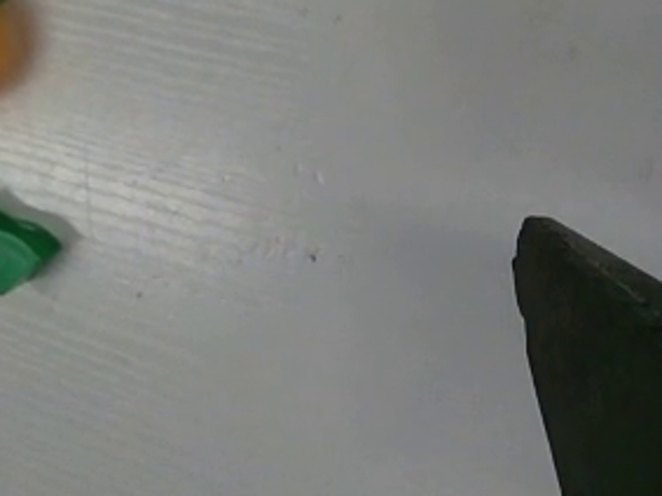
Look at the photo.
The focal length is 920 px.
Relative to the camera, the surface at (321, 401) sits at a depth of 0.287 meters.
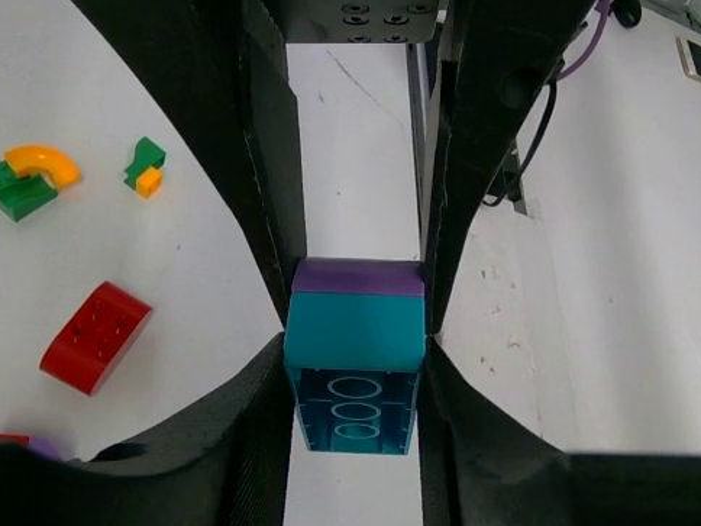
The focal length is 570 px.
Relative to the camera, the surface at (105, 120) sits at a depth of 0.420 meters.
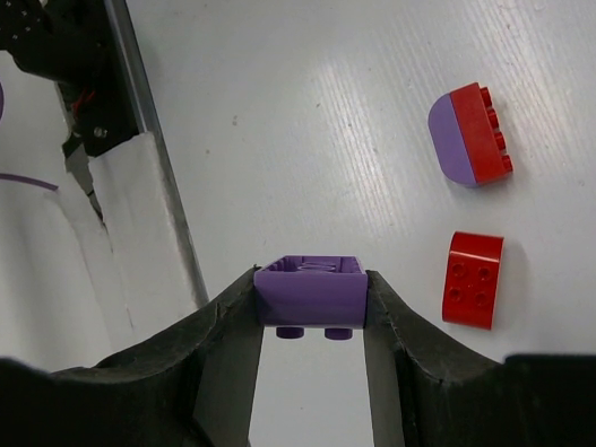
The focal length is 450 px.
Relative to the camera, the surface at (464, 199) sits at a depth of 0.311 meters.
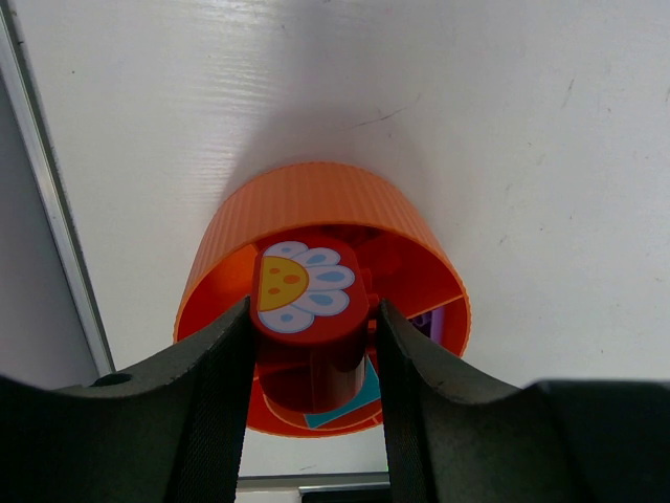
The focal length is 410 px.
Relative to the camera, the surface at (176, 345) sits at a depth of 0.097 meters.
